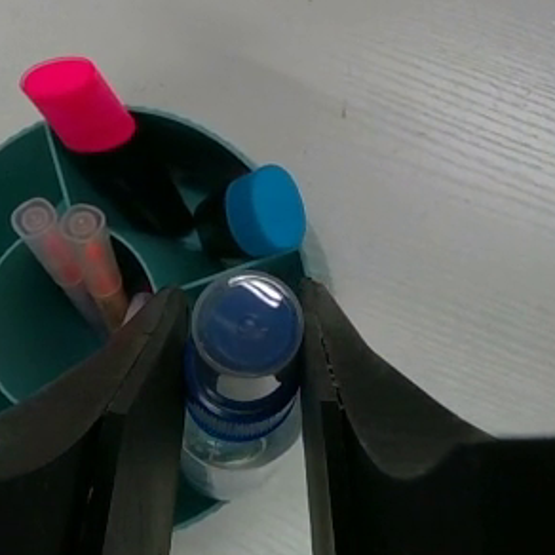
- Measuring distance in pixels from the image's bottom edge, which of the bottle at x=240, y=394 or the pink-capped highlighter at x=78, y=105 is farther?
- the pink-capped highlighter
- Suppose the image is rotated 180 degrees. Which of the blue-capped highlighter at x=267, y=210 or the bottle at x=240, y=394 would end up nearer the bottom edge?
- the blue-capped highlighter
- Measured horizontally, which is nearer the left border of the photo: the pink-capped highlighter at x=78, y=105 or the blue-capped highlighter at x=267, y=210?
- the pink-capped highlighter
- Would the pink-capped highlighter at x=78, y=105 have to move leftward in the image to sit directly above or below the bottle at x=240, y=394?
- no
